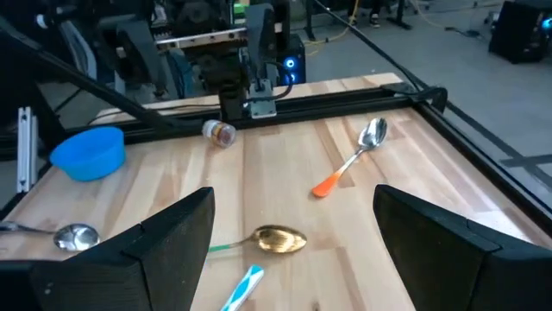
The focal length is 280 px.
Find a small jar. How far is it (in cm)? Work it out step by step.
Position in the image: (219, 132)
Edge pixels: (202, 127), (234, 139)
Apparent span = √((234 - 202)² + (139 - 127)²) = 34 px
Real span ≈ 6.4 cm
Distance = focal length × real span / apparent span = 280 × 6.4 / 34 = 52.7 cm
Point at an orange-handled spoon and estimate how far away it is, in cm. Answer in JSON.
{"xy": [373, 135], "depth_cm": 47.2}
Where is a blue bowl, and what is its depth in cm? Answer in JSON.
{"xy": [100, 155], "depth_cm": 46.6}
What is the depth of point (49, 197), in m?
0.462
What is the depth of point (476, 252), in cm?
6.0
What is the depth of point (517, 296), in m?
0.052
